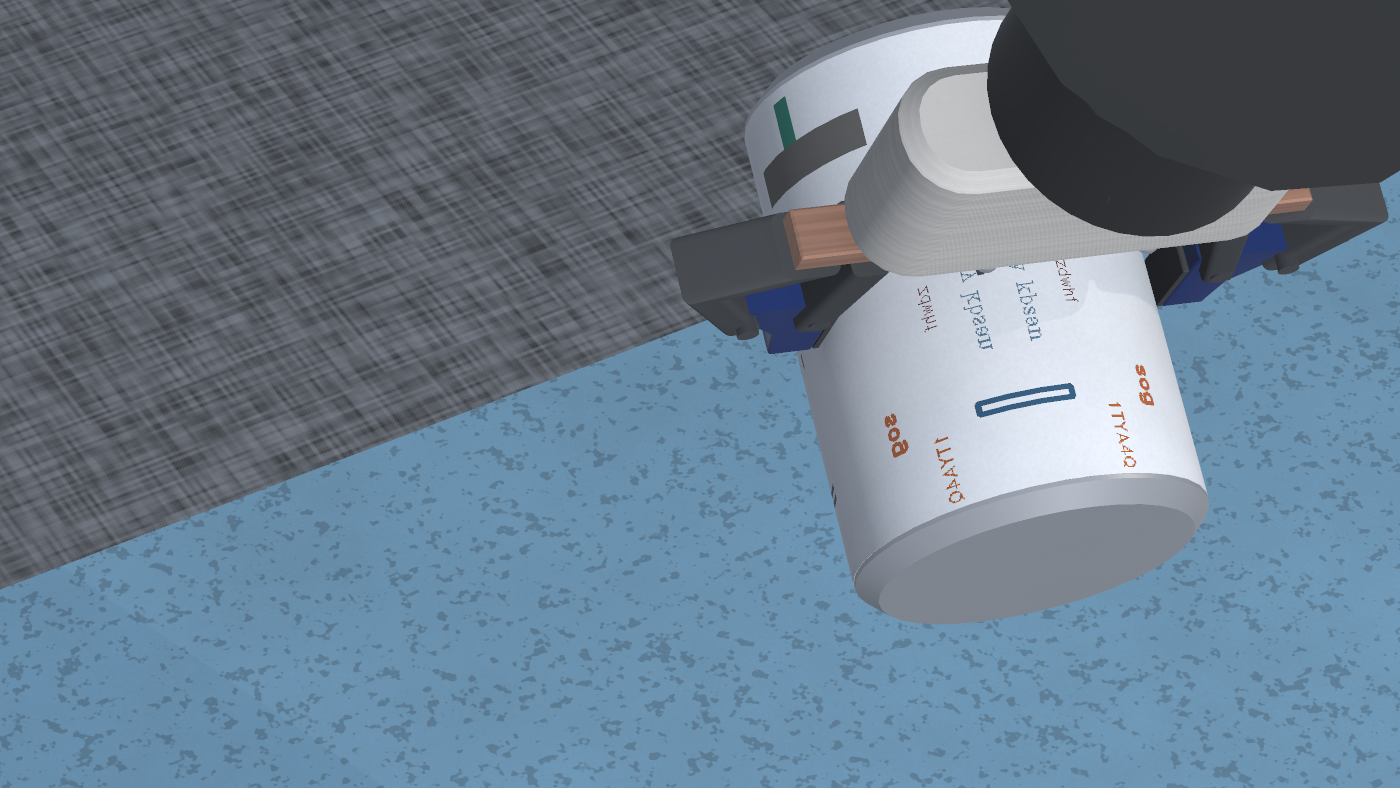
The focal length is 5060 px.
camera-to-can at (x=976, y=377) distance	100.1 cm.
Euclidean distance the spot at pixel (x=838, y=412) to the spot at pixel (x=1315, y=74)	21.9 cm.
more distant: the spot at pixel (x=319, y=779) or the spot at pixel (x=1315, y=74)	The spot at pixel (x=319, y=779).
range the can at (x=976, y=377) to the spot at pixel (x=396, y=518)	22.9 cm.
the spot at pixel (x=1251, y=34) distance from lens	82.2 cm.
